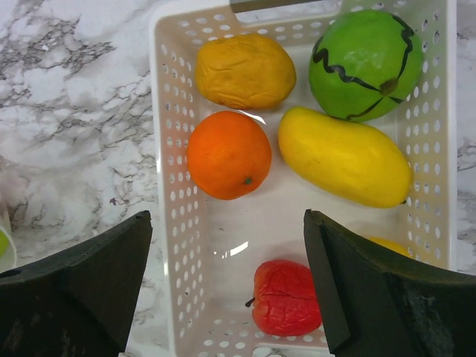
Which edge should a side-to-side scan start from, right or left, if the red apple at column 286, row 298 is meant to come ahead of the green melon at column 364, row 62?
Left

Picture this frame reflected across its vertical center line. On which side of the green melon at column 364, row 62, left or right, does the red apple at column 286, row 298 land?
Right

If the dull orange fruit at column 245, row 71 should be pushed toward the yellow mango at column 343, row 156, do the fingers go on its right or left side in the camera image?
Left

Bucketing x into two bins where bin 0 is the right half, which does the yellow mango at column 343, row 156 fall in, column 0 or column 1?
Column 0

